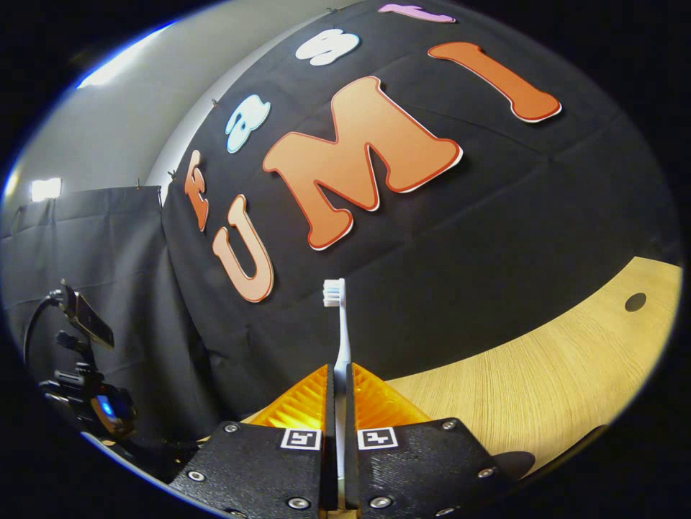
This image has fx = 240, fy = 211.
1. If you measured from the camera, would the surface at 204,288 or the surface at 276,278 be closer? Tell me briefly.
The surface at 276,278, it seems.
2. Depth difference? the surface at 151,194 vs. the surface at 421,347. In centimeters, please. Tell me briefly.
by 48.7 centimetres
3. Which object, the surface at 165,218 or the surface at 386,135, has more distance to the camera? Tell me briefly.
The surface at 165,218 sits farther back.
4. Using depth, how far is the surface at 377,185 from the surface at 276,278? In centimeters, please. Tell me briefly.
About 37.0 centimetres, straight-line.
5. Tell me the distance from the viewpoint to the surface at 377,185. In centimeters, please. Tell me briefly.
Around 40.3 centimetres.
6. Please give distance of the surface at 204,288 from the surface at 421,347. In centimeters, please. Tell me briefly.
Estimated: 83.7 centimetres.
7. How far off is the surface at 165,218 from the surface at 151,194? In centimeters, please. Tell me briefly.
approx 23.5 centimetres
